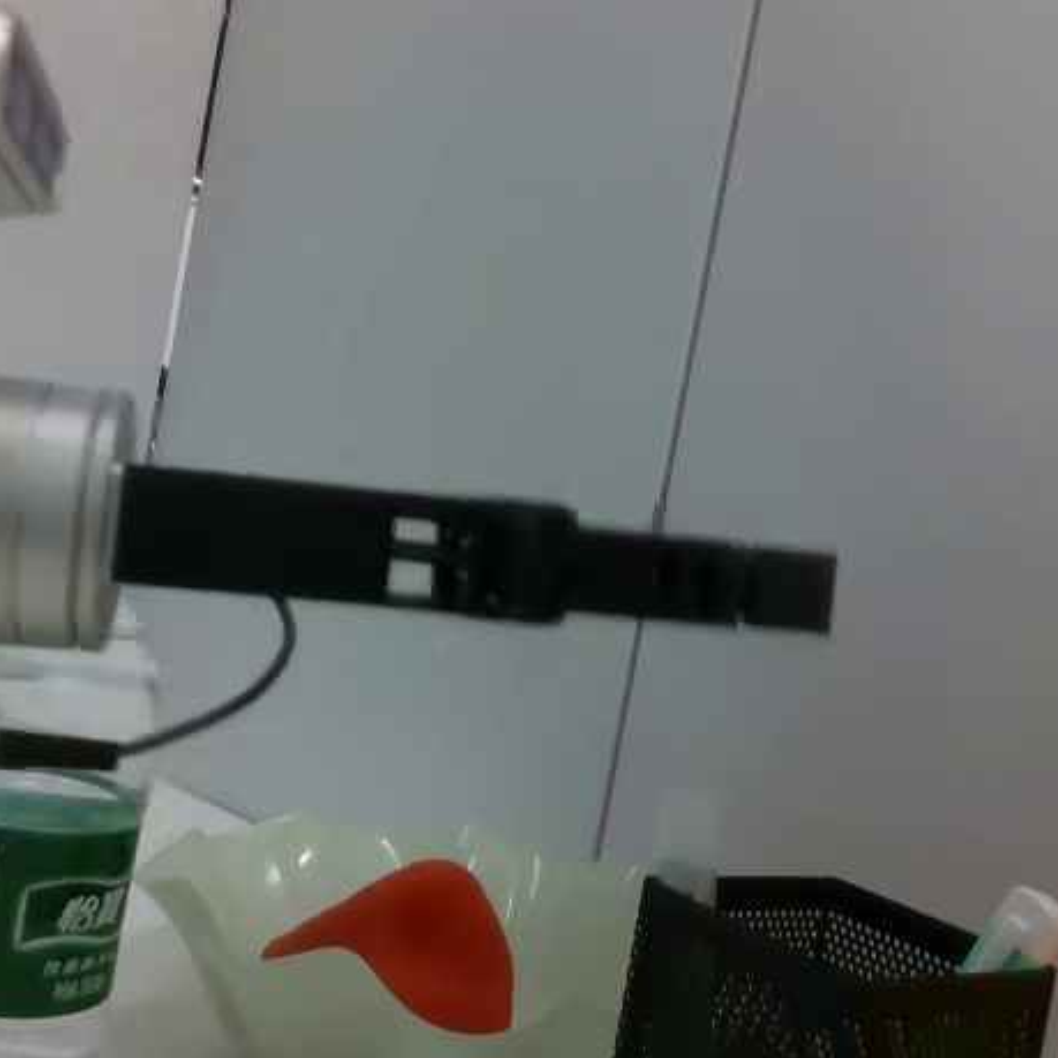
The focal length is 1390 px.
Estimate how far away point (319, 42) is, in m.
0.816
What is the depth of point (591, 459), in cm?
64.2
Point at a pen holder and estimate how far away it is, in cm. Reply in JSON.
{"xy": [828, 1010], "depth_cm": 29.7}
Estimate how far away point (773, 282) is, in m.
0.584
